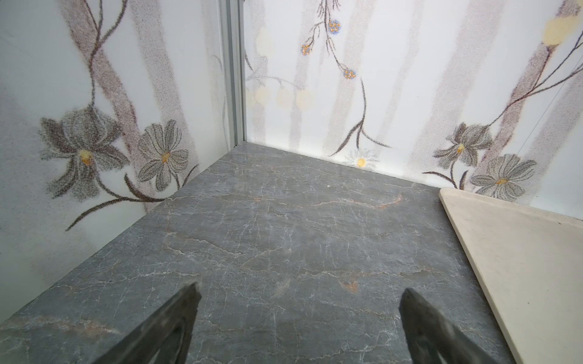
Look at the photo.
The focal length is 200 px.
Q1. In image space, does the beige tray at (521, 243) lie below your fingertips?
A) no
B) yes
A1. A

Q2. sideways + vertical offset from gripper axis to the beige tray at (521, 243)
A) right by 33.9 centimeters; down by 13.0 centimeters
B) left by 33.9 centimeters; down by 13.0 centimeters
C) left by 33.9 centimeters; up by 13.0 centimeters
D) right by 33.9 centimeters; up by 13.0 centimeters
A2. A

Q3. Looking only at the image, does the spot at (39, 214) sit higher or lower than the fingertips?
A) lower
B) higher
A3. B

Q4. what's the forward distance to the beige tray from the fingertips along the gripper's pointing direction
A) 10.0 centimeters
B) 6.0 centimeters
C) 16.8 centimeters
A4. C

